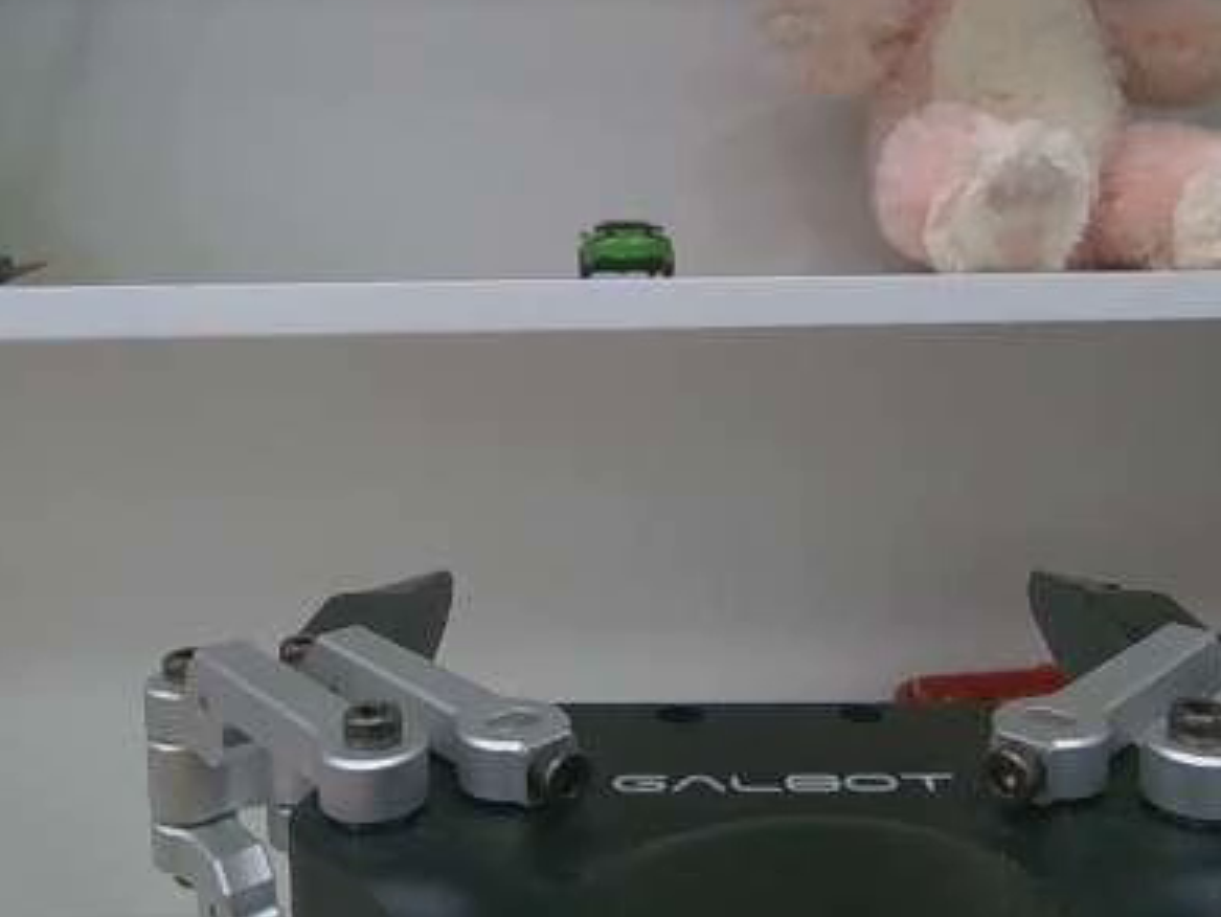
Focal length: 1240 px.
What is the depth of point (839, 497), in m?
0.702
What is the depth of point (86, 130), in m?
0.653
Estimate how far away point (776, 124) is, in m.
0.692
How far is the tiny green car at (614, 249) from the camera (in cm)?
51.4
